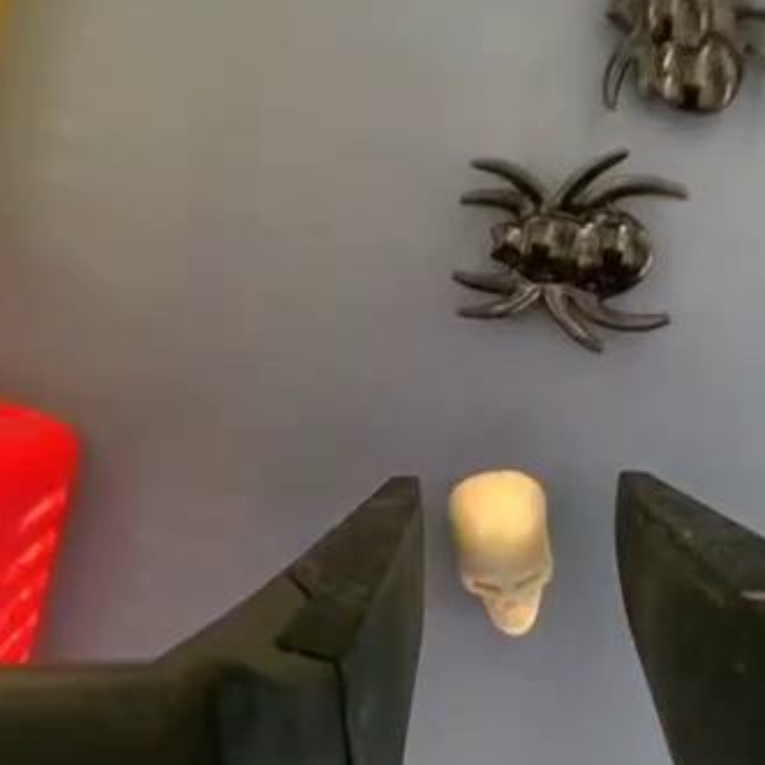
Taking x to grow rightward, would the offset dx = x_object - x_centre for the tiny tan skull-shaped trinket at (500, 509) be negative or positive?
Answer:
positive
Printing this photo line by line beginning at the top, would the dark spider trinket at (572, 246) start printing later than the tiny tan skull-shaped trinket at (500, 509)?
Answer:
no
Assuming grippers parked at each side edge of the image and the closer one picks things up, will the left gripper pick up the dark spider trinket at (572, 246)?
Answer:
no
